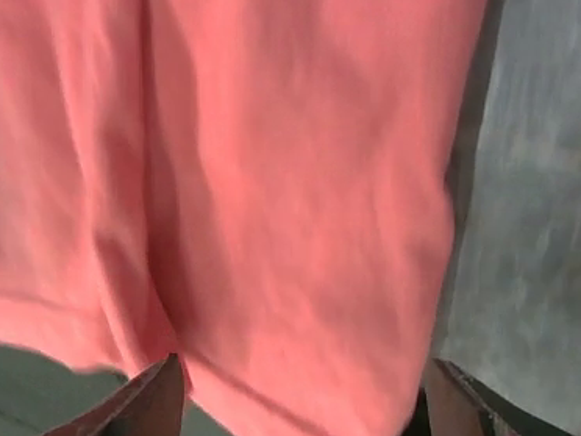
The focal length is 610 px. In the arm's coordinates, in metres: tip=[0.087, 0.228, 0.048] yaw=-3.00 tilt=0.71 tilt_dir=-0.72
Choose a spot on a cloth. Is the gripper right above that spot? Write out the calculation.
Cloth: pixel (188, 114)
Spot straight below the gripper: (355, 331)
Error right in the picture ≈ -0.052 m
Error up in the picture ≈ 0.059 m
Picture right, in the arm's axes = (cos(yaw), sin(yaw)) = (cos(-3.00), sin(-3.00)) = (-0.990, -0.141)
Picture up, in the arm's axes = (-sin(yaw), cos(yaw)) = (0.141, -0.990)
Move = error right * picture right + error up * picture up = -0.052 * (-0.990, -0.141) + 0.059 * (0.141, -0.990) = (0.060, -0.051) m
Target = tip + move = (0.087, 0.228) + (0.060, -0.051) = (0.147, 0.177) m
Length of the move = sqrt(0.060^2 + (-0.051)^2) = 0.079 m
Lined up (within 0.02 m)? 0.079 >= 0.02, so no
